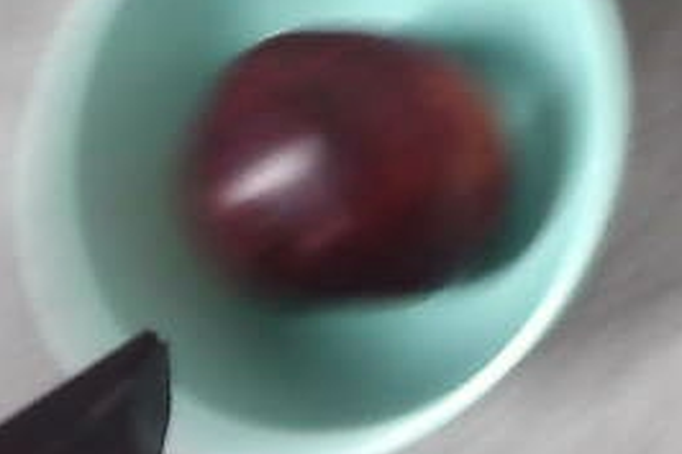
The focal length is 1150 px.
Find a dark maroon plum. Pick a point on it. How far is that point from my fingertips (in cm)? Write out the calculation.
Where the fingertips would meet: at (473, 366), depth ~ 12.3 cm
Dark maroon plum: at (344, 175), depth ~ 21.1 cm
Forward = object depth - fingertip depth = 21.1 - 12.3 = 8.8 cm
Right of the fingertips ~ -2.3 cm
Down from the fingertips ~ -1.4 cm
Straight-line distance = sqrt(forward**2 + right**2 + down**2) = sqrt(8.8**2 + (-2.3)**2 + (-1.4)**2) = 9.2 cm
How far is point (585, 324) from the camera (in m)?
0.247
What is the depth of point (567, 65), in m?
0.237
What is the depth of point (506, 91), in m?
0.252
